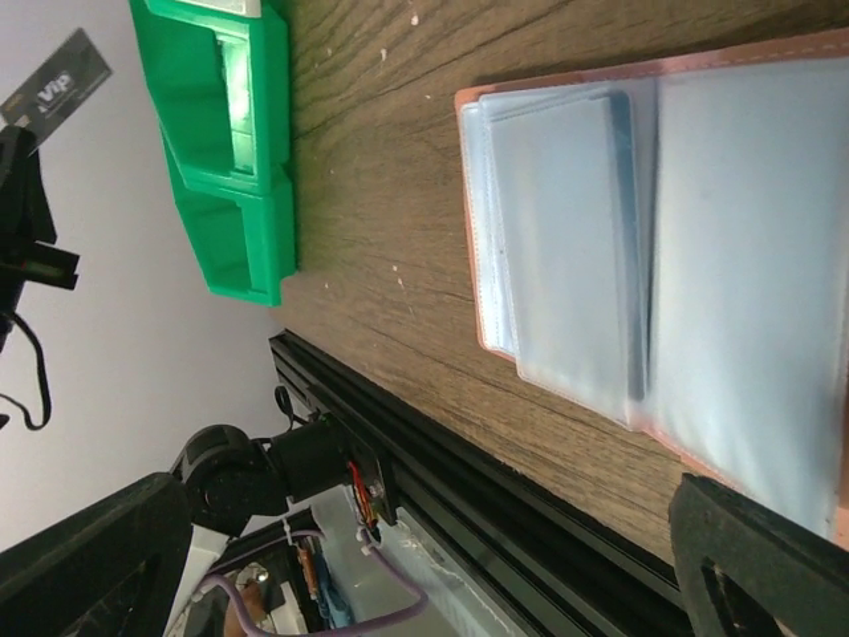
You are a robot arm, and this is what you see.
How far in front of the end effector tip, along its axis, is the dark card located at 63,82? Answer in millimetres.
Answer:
316 millimeters
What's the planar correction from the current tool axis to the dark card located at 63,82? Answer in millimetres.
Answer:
left by 255 millimeters; up by 69 millimeters
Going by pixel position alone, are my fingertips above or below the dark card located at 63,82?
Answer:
below
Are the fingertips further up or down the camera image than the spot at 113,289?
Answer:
down
